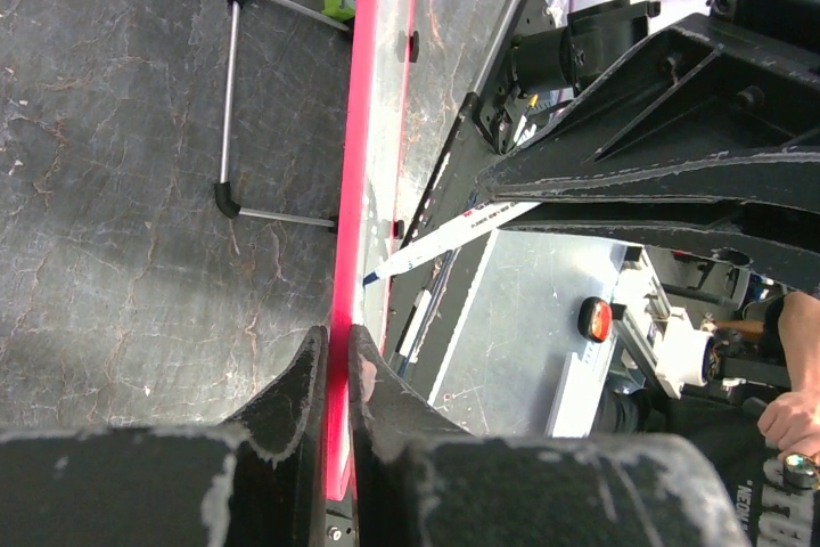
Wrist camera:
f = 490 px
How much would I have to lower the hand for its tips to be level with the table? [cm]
19.8 cm.

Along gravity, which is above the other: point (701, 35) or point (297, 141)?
Point (701, 35).

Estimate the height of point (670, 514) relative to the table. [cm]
30.0 cm.

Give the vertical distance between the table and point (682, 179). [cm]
26.6 cm.

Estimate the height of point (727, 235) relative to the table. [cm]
27.5 cm.

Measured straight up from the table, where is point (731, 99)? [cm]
27.1 cm.

